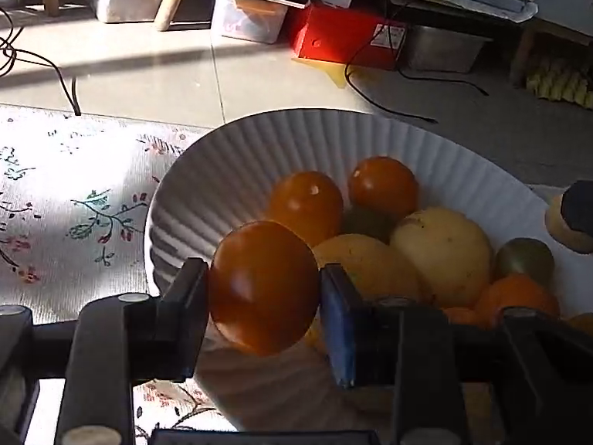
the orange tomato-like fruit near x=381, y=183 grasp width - 3 cm
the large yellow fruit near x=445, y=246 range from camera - 22 cm
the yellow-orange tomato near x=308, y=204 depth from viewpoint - 21 cm
